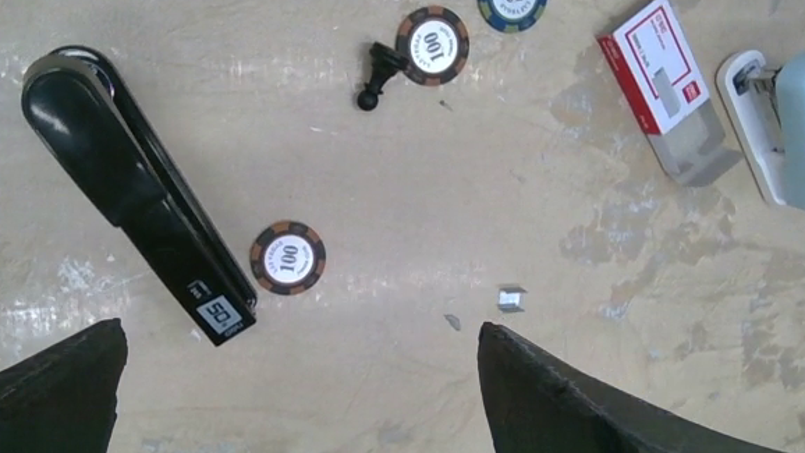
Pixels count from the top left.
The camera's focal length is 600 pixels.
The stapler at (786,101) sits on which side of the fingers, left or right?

Going by the photo, right.

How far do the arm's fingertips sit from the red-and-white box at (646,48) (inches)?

11.0 inches away.

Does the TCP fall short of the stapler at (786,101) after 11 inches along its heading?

No.

